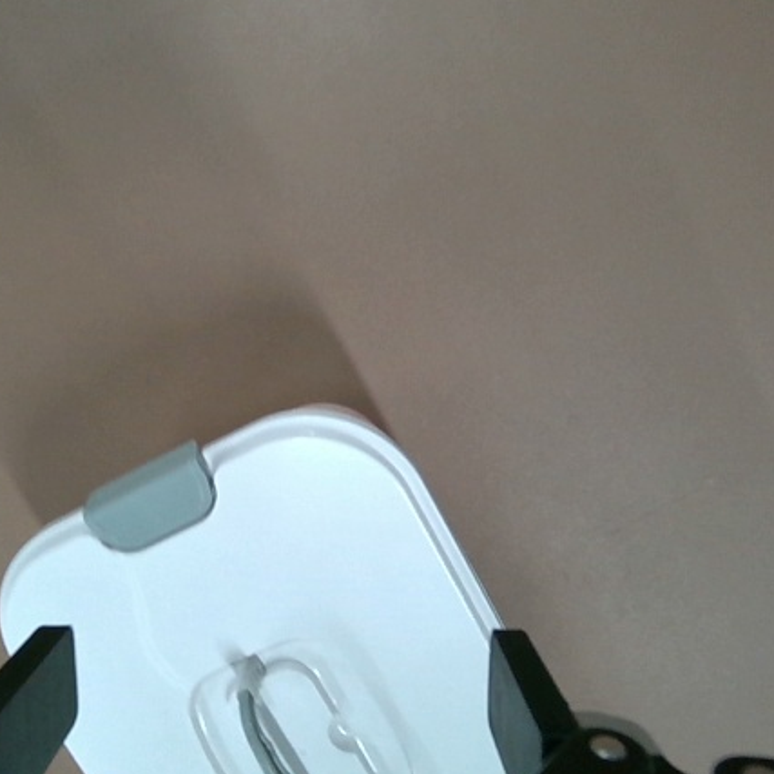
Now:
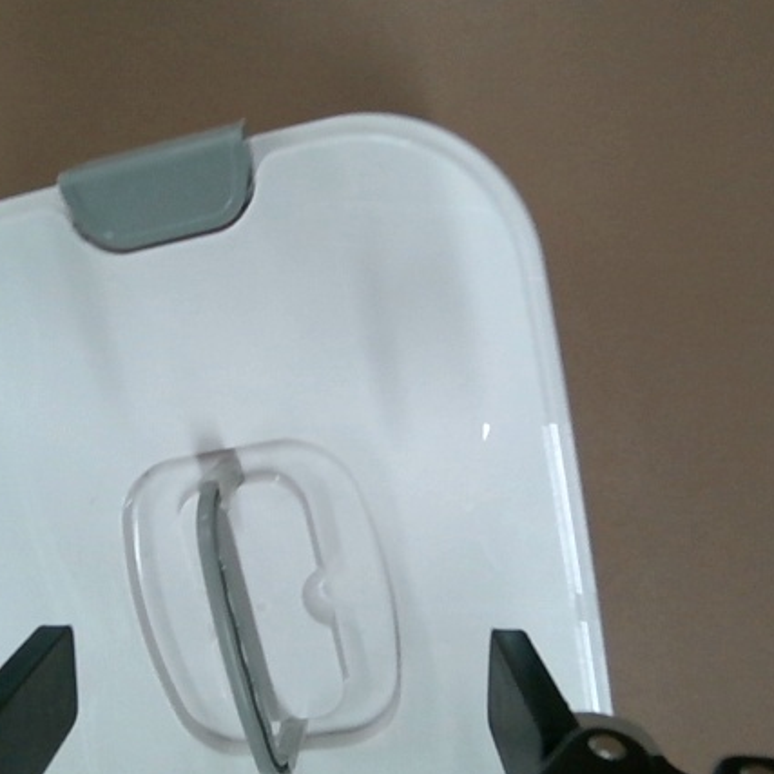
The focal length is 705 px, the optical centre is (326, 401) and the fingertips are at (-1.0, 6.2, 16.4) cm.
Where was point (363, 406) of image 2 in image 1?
[333, 607]
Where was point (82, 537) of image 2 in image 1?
[166, 738]
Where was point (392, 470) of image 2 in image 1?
[364, 641]
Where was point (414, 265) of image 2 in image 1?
[340, 511]
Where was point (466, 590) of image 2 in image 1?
[438, 705]
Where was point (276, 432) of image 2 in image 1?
[279, 637]
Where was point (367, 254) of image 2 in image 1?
[306, 511]
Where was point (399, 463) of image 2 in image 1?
[368, 637]
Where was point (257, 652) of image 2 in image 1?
out of view
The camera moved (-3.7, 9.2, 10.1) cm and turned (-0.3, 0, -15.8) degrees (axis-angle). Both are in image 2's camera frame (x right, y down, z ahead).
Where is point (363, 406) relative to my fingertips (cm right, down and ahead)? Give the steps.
Match in image 1: (333, 607)
Lens distortion: small
With the camera's turn undone = (333, 607) rotated by (0.3, 0, 15.8) degrees = (277, 597)
Parallax in y = 597 - 406 = 191 px
Pixels from centre = 597 - 401 = 196 px
Depth = (focal length * move down - pixels from centre * move ahead) / parallax = (705 * 9.2 - 196 * 10.1) / 191 = (6486 - 1979.6) / 191 = 4506.4 / 191 = 23.6 cm
Right of the camera = (x - centre x) * depth / focal length = (363 - 326) * 23.6 / 705 = 1.2 cm
Down from the camera = (y - centre y) * depth / focal length = (406 - 401) * 23.6 / 705 = 0.2 cm
Offset = (right, down, depth) - fingertips = (1.2, 0.2, 23.6) - (-1.0, 6.2, 16.4) = (2.2, -6.0, 7.2) cm
Between the fingers? no
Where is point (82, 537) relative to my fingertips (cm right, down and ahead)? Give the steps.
Match in image 1: (166, 738)
Lens distortion: small
With the camera's turn undone = (166, 738) rotated by (0.3, 0, 15.8) degrees = (81, 677)
Parallax in y = 677 - 537 = 140 px
Pixels from centre = 677 - 401 = 276 px
Depth = (focal length * move down - pixels from centre * move ahead) / parallax = (705 * 9.2 - 276 * 10.1) / 140 = (6486 - 2787.6) / 140 = 3698.4 / 140 = 26.4 cm
Right of the camera = (x - centre x) * depth / focal length = (82 - 326) * 26.4 / 705 = -9.1 cm
Down from the camera = (y - centre y) * depth / focal length = (537 - 401) * 26.4 / 705 = 5.1 cm
Offset = (right, down, depth) - fingertips = (-9.1, 5.1, 26.4) - (-1.0, 6.2, 16.4) = (-8.1, -1.1, 10.0) cm
Between the fingers? no
